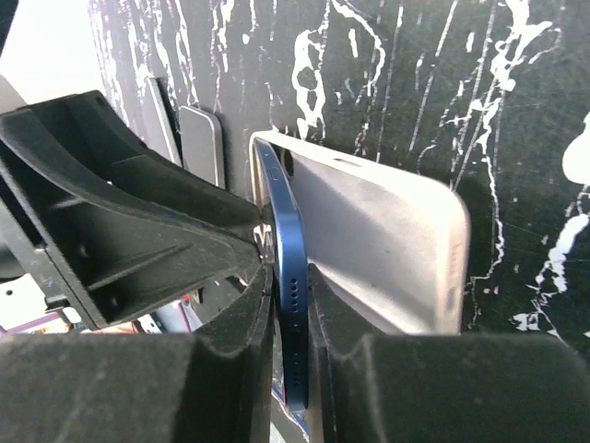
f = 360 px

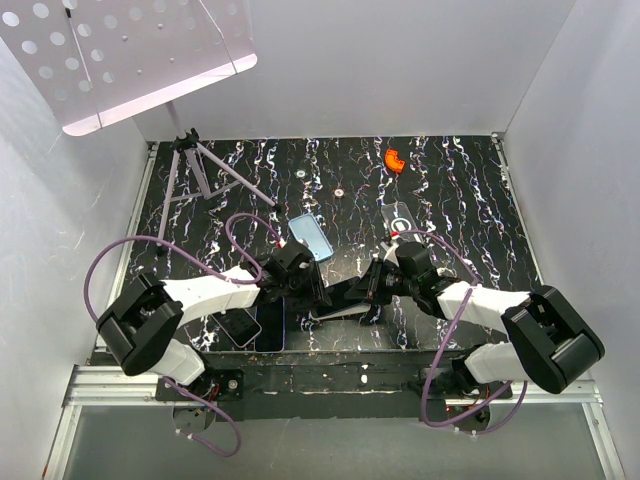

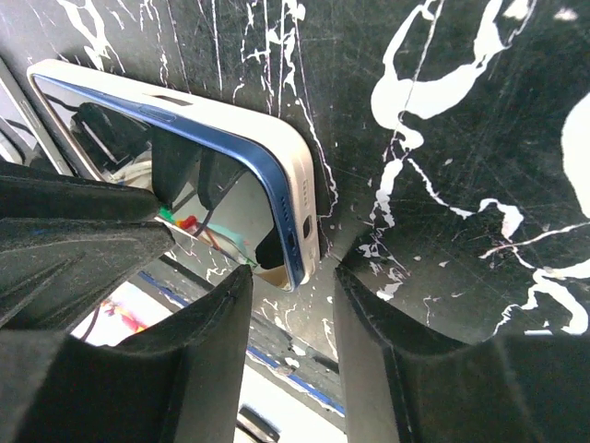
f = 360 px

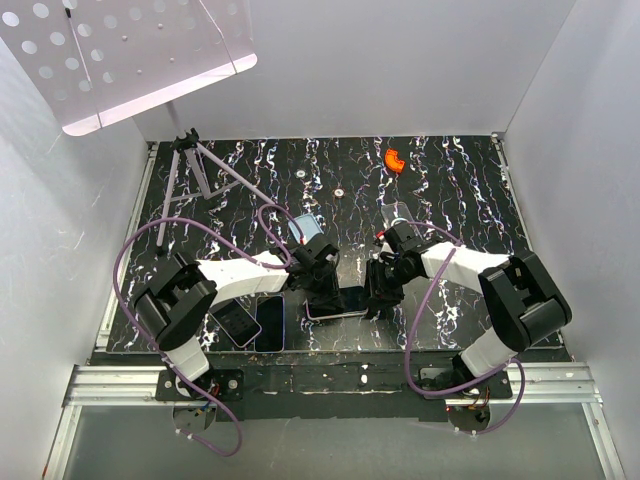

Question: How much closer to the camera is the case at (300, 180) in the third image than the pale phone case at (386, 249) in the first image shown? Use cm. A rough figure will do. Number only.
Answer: 5

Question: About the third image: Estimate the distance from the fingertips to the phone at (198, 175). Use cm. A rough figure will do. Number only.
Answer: 5

